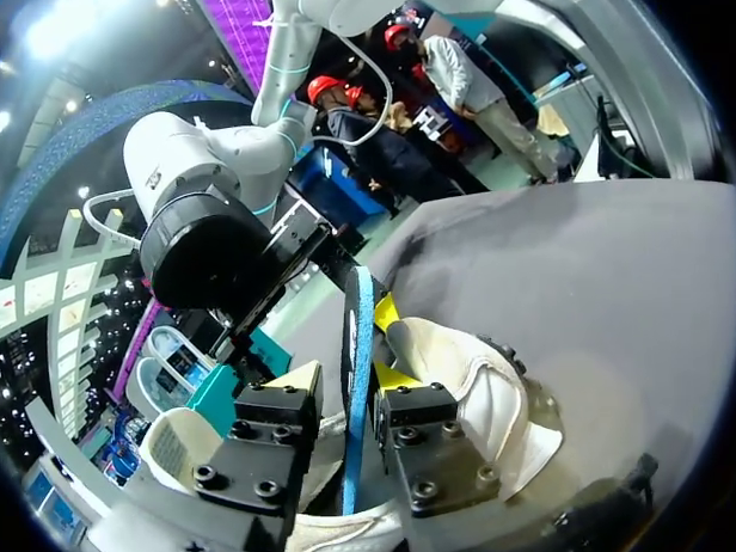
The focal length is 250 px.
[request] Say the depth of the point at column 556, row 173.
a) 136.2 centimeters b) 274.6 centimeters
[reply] a) 136.2 centimeters
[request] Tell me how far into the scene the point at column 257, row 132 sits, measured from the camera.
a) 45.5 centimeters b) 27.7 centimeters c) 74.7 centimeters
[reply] b) 27.7 centimeters
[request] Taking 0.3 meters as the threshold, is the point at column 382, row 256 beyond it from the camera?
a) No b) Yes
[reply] b) Yes
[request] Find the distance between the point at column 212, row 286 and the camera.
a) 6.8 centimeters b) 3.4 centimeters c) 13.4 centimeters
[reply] c) 13.4 centimeters
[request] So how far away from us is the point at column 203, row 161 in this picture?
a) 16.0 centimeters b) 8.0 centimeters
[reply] a) 16.0 centimeters
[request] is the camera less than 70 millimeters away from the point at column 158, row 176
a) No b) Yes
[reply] a) No
